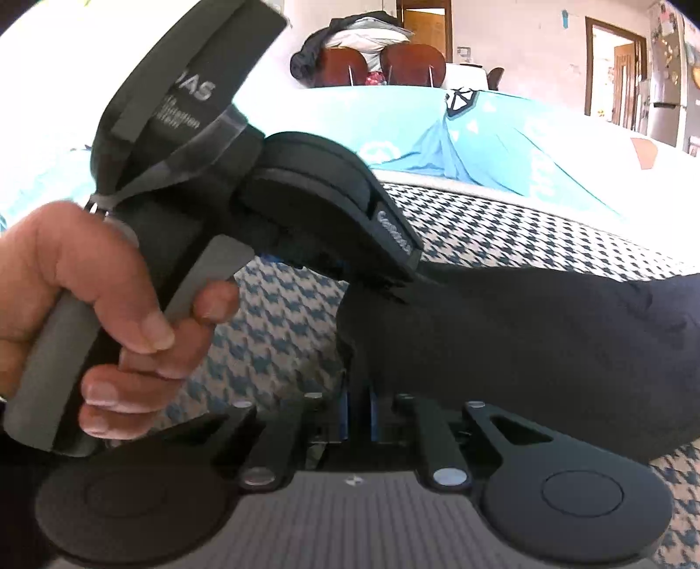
- Do you think the surface at 105,261 or the surface at 253,269 is closer to the camera? Reply in plain English.
- In the comparison between the surface at 105,261 and the surface at 253,269, the closer to the camera is the surface at 105,261.
- Do you think the surface at 340,88 or the surface at 501,489 is closer to the camera? Reply in plain English.
- In the comparison between the surface at 340,88 and the surface at 501,489, the closer to the camera is the surface at 501,489.
- Do you think the surface at 582,384 or the surface at 307,330 is closer to the camera? Reply in plain English.
- In the comparison between the surface at 582,384 and the surface at 307,330, the closer to the camera is the surface at 582,384.
- Estimate depth: the surface at 321,371. Reply in plain English.
- The camera depth at the surface at 321,371 is 21.1 cm.
- distance the surface at 105,261 and the surface at 340,88
Reply in plain English.
- The surface at 340,88 lies at a distance from the surface at 105,261 of about 62.0 cm.
- How distant is the surface at 501,489 from the surface at 253,269? Reply in plain English.
- As the crow flies, the surface at 253,269 to the surface at 501,489 is 30.3 cm.
